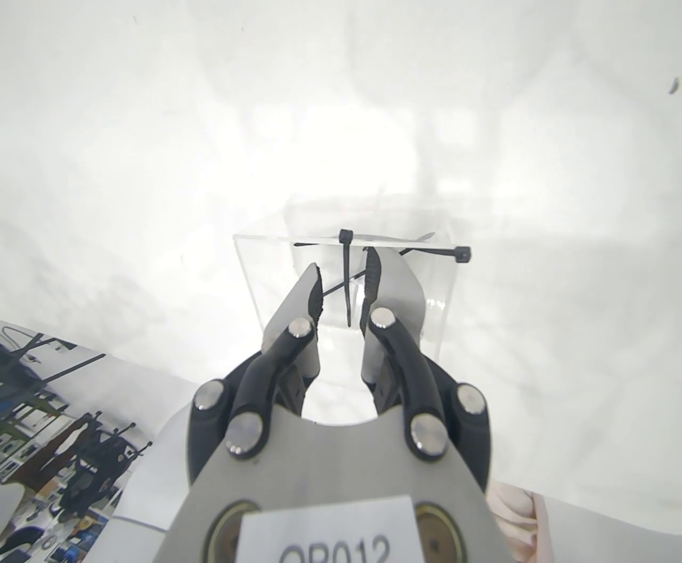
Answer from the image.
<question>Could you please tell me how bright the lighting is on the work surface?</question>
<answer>Very bright, almost washed out.</answer>
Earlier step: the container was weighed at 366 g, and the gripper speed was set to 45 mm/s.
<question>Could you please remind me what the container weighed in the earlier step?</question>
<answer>366 g</answer>
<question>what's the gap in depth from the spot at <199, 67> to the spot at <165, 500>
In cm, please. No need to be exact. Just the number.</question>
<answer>23</answer>
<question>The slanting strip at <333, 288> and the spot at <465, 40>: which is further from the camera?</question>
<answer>slanting strip at <333, 288></answer>
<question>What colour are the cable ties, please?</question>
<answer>The cable ties are black.</answer>
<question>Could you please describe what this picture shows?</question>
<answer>A two-fingered robot gripper reaches towards a clear open container holding several black cable ties on a white surface, with a cluttered area at the lower left.</answer>
